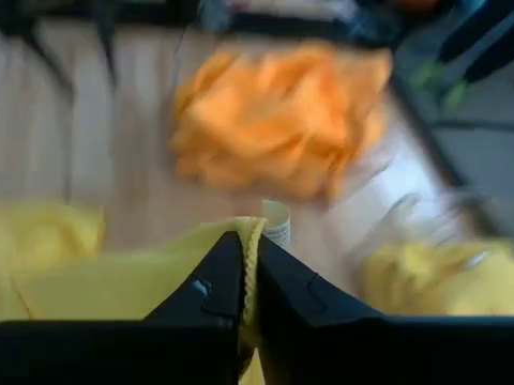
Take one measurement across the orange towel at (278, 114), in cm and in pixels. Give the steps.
Actual size ≈ 17.1 cm
Opposite edges: (271, 185), (286, 51)
Size in pixels = √((286 - 271)² + (185 - 51)²) = 135 px
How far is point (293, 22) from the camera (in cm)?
66.9
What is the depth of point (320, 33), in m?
0.679
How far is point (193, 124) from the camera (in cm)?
35.2
